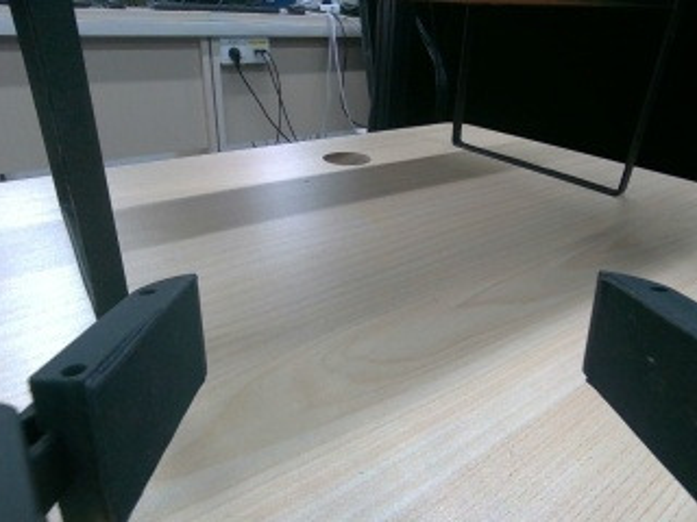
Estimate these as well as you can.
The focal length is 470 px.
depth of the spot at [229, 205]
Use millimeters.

Its depth is about 328 mm.

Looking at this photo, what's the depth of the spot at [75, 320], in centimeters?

About 21 cm from the camera.

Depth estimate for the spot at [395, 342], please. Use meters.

Roughly 0.20 m.

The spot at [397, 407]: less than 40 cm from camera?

yes

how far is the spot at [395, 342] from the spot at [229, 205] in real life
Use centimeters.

roughly 18 cm

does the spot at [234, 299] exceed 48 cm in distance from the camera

no

